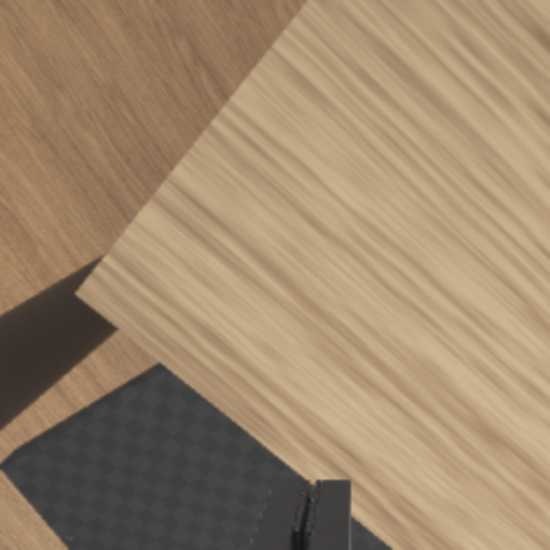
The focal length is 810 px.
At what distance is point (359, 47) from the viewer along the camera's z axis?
14.87 inches

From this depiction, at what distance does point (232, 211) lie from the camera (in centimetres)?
40.7

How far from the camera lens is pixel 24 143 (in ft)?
4.44

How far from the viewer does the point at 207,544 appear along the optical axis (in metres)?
0.46
